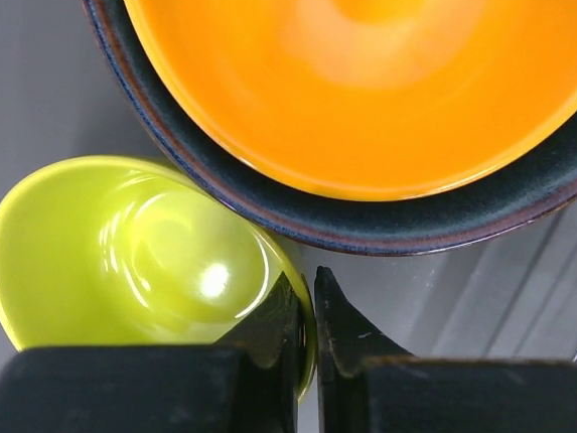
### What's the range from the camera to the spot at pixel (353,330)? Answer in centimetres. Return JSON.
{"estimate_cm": 9}

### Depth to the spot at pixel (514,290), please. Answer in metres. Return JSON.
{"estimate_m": 0.17}

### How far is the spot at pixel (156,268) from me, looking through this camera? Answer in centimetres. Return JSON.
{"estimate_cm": 17}

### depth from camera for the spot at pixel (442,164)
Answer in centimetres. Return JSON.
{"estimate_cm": 9}

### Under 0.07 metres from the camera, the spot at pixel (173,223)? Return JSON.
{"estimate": false}

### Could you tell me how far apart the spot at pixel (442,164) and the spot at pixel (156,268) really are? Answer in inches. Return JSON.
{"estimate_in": 5}

